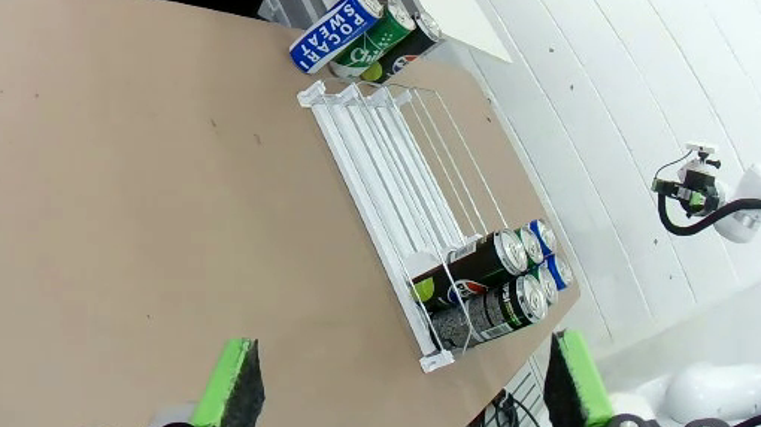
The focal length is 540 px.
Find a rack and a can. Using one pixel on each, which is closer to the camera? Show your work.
Rack: at (406, 163), depth: about 79.8 cm
Can: at (357, 11), depth: about 65.5 cm
Comparison: 65.5 < 79.8
Closer: can
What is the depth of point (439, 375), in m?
0.632
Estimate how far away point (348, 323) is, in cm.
56.3
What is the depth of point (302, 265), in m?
0.553
